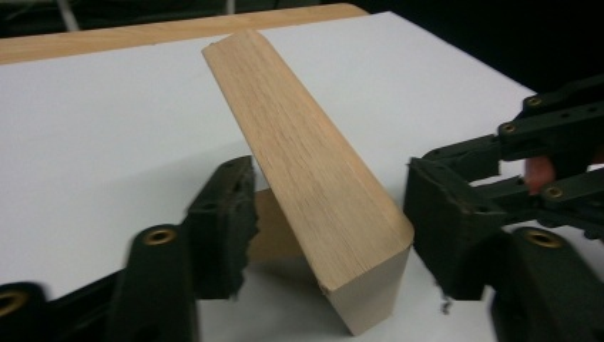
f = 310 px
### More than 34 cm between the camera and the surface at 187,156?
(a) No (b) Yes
a

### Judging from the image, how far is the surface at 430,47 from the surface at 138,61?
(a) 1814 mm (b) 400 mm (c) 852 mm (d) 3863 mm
b

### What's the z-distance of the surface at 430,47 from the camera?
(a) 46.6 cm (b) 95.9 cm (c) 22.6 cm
a

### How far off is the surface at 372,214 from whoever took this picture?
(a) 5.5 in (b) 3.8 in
b

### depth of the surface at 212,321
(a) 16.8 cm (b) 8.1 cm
a

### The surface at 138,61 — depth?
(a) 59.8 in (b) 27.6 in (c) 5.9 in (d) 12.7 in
d

